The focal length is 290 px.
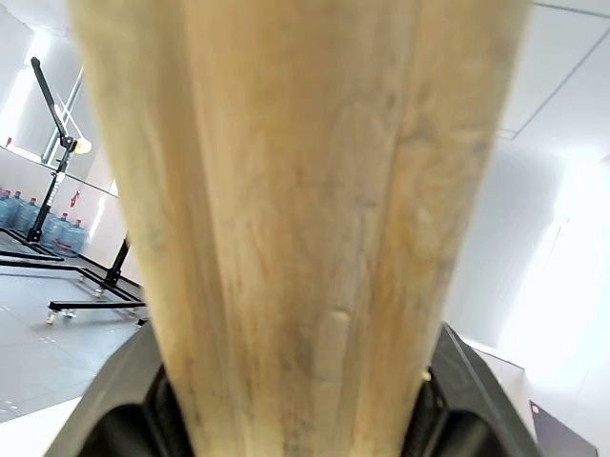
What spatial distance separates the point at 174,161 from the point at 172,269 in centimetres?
2.2

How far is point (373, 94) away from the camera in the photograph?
0.161 ft

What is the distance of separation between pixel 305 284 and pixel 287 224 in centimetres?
1.3

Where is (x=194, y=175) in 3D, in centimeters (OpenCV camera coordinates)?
(-2.1, -1.4, 5.4)

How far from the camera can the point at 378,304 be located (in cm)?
6.2

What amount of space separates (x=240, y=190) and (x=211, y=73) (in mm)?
20

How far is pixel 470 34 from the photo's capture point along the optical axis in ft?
0.152

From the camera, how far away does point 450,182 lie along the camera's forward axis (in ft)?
0.178

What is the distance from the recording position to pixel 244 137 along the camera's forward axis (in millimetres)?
51

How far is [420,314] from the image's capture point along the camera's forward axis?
0.207 ft

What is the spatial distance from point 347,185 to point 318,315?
28 mm

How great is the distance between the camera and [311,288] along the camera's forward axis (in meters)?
0.061

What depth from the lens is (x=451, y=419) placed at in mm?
64

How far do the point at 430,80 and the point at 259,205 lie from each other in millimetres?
37

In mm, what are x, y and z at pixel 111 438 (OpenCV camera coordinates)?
(-42, 41, 63)

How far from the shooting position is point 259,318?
0.207 feet

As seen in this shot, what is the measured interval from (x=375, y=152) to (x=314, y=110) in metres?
0.013

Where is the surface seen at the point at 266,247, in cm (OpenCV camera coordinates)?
(-0.8, 0.0, 5.8)
